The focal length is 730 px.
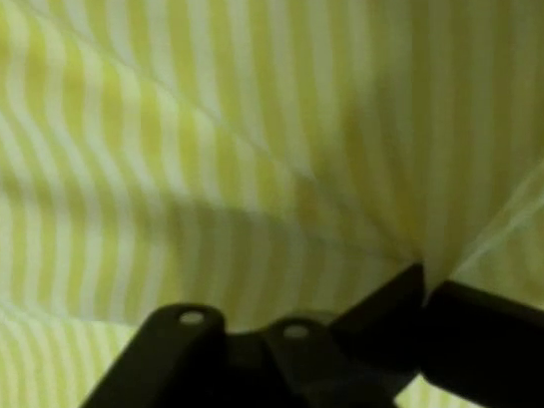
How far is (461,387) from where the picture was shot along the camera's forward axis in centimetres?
10.1

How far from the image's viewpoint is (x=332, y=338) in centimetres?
12.6

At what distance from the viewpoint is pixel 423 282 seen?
0.491 feet

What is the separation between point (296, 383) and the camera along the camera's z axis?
0.111 metres

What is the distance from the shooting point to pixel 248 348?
4.96 inches
